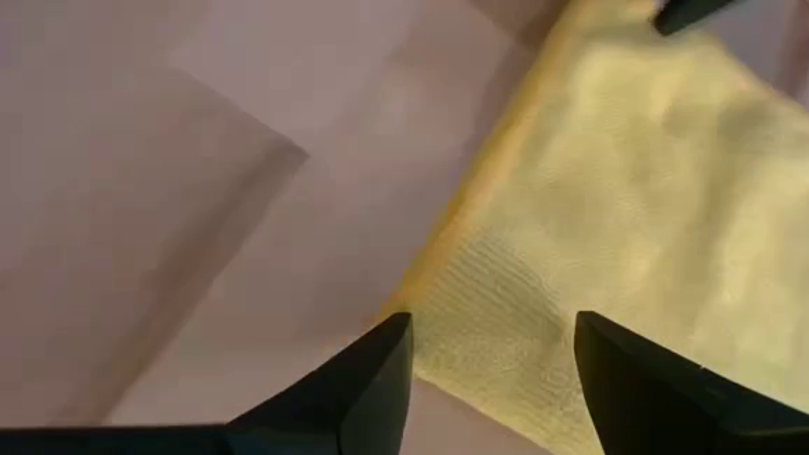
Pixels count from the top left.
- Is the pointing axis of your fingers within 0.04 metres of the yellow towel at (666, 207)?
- No
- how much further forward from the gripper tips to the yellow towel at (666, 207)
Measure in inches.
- 1.6 inches
